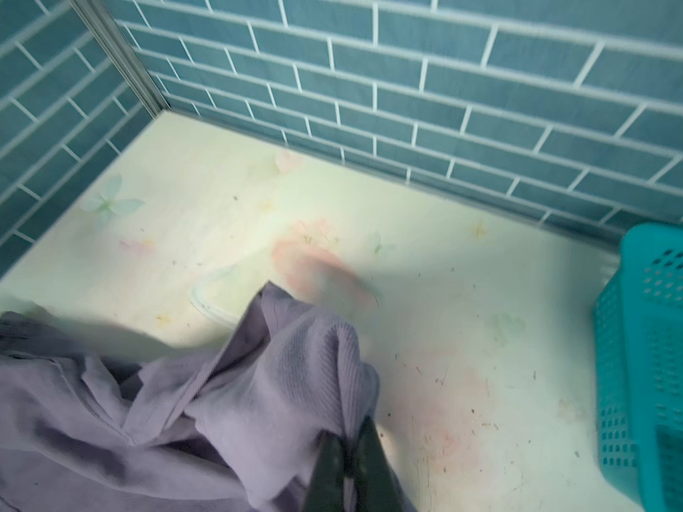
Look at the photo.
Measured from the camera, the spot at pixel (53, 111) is 47.5 cm away.
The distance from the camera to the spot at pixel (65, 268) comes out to 45.8 cm.
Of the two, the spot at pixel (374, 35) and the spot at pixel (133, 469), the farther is the spot at pixel (374, 35).
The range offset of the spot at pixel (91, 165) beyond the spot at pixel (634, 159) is 23.5 cm.
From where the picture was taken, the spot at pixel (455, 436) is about 32.0 cm away.
